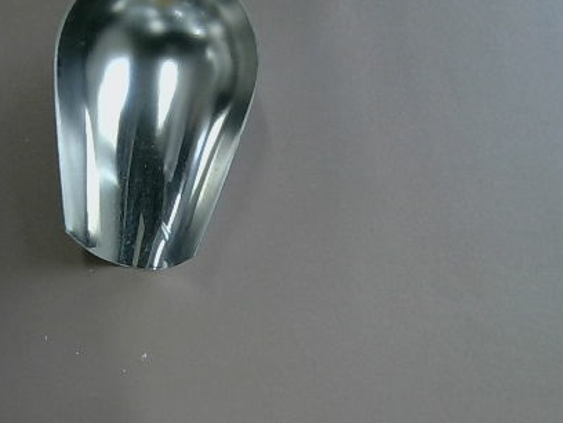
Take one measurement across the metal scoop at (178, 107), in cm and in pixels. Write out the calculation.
True span ≈ 9.1 cm
Edge pixels: (57, 102), (247, 111)
Apparent span = √((247 - 57)² + (111 - 102)²) = 190 px
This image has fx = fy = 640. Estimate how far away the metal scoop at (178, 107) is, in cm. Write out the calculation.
Distance = focal length · true span / apparent span = 640 · 9.1 / 190 = 30.7 cm
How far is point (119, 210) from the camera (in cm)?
32.2
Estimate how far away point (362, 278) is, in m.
0.336
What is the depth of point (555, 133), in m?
0.334
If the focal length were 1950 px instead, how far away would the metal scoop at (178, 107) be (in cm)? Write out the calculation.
Distance = focal length · true span / apparent span = 1950 · 9.1 / 190 = 93.4 cm
